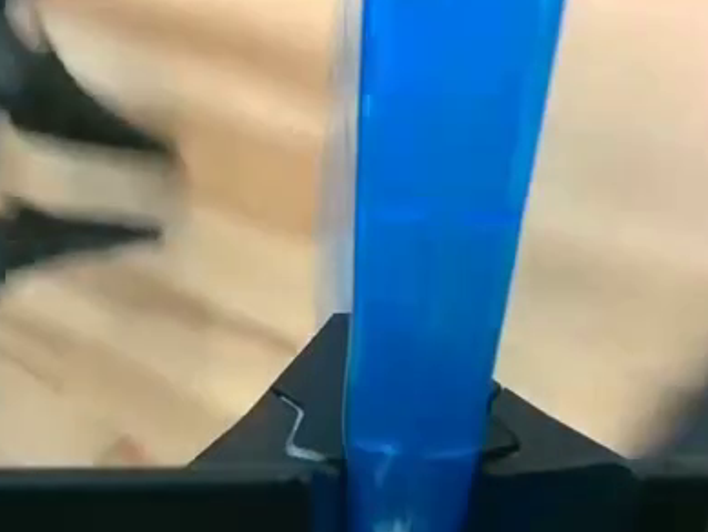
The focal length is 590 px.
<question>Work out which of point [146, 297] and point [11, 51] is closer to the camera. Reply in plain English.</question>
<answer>When point [146, 297] and point [11, 51] are compared by distance to the camera, the closer is point [11, 51].</answer>
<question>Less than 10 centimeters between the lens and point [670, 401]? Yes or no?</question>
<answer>No</answer>
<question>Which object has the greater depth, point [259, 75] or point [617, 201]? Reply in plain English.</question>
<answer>Comparing point [617, 201] and point [259, 75], the more distant object is point [259, 75].</answer>
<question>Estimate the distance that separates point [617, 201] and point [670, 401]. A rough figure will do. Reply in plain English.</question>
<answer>A string stretched from point [617, 201] to point [670, 401] would measure 8 centimeters.</answer>
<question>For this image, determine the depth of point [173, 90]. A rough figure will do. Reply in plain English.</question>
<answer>The distance between the lens and point [173, 90] is 31 centimeters.</answer>
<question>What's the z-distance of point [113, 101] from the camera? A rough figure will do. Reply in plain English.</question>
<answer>Looking through the camera, point [113, 101] is about 33 centimeters away.</answer>
